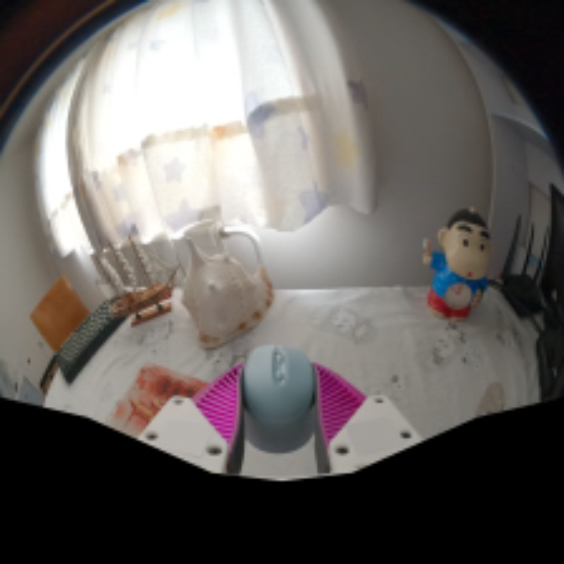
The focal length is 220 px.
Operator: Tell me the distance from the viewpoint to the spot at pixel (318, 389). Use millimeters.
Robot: 108
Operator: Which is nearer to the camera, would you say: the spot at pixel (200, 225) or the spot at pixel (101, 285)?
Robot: spot at pixel (101, 285)
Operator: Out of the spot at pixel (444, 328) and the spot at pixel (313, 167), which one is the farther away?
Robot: spot at pixel (313, 167)
